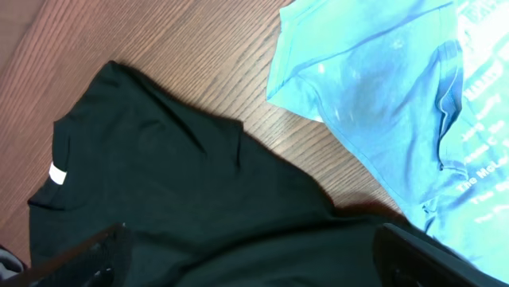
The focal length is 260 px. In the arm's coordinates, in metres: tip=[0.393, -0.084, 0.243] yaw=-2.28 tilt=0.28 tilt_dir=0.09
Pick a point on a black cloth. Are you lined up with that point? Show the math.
Black cloth: pixel (225, 211)
Spot straight below the gripper: (292, 125)
Error right in the picture ≈ -0.093 m
Error up in the picture ≈ -0.134 m
Picture right, in the arm's axes = (cos(yaw), sin(yaw)) = (cos(-2.28), sin(-2.28)) = (-0.651, -0.759)
Picture up, in the arm's axes = (-sin(yaw), cos(yaw)) = (0.759, -0.651)
Move = error right × picture right + error up × picture up = -0.093 × (-0.651, -0.759) + (-0.134) × (0.759, -0.651) = (-0.041, 0.158) m
Goal = tip + move = (0.393, -0.084) + (-0.041, 0.158) = (0.352, 0.074) m
Distance to move = √((-0.041)² + 0.158²) = 0.163 m
Lined up (within 0.02 m)? 0.163 ≥ 0.02, so no
